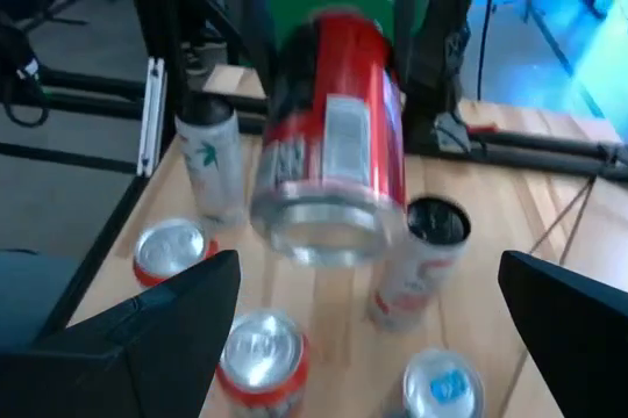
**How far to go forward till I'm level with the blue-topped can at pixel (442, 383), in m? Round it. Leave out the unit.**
0.09

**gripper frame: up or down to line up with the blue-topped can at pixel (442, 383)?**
down

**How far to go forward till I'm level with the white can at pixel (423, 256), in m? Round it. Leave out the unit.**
0.16

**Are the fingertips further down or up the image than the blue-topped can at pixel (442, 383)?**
up

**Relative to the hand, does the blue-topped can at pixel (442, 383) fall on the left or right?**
right

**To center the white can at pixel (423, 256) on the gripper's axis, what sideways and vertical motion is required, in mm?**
right 51; down 83

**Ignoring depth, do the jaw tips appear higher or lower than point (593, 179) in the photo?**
lower

